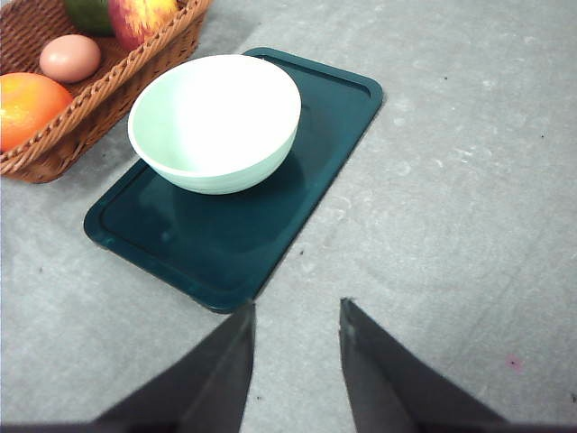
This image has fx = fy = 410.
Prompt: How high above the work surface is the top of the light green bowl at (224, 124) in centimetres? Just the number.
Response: 6

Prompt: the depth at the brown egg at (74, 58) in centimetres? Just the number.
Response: 40

